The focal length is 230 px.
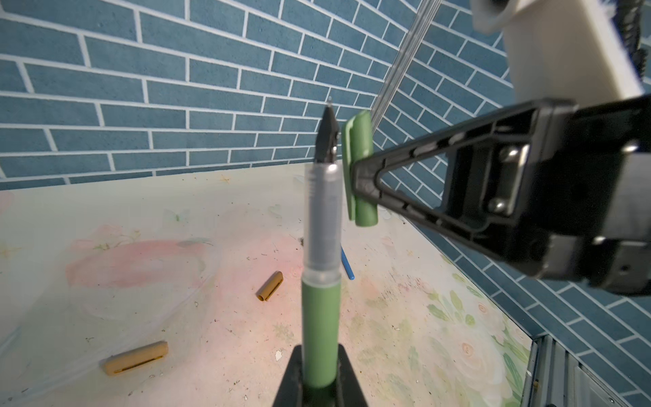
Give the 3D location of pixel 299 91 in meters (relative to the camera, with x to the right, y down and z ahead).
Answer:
(-0.041, -0.291, 0.541)

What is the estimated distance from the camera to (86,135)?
1.176ft

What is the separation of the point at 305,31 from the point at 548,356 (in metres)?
0.859

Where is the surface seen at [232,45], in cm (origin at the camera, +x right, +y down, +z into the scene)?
(-14.7, -28.8, 39.6)

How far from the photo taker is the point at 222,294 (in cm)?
35.2

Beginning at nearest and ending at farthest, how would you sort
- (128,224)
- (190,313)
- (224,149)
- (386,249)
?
(190,313), (128,224), (224,149), (386,249)

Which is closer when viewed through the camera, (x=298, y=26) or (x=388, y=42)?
(x=298, y=26)

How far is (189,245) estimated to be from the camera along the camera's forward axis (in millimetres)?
386

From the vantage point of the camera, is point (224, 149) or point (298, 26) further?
point (224, 149)

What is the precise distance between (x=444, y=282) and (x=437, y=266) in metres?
0.048

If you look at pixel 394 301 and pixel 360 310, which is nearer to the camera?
pixel 360 310

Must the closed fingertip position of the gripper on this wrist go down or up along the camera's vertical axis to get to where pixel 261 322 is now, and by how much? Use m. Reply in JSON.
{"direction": "down", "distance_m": 0.089}

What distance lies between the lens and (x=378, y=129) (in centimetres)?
78.6

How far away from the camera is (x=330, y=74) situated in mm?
562

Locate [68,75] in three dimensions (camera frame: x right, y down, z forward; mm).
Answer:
(-332, -186, 307)

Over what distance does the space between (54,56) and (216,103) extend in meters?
0.207

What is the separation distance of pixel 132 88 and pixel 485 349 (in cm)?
78.4

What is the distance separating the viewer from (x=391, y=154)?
0.314 feet

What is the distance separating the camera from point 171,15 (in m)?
0.328

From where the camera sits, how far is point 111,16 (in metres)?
0.296

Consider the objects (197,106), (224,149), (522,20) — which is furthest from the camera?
(224,149)

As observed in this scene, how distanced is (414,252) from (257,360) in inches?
18.19

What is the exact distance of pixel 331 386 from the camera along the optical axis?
0.244 ft

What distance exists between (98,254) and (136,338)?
13.6 centimetres

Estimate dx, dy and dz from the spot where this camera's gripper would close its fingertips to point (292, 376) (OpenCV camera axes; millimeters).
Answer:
(-7, -4, -19)

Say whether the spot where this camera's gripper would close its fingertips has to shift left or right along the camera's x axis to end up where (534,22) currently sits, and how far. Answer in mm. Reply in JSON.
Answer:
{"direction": "right", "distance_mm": 90}

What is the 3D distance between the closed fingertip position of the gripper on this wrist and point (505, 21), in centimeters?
15.4
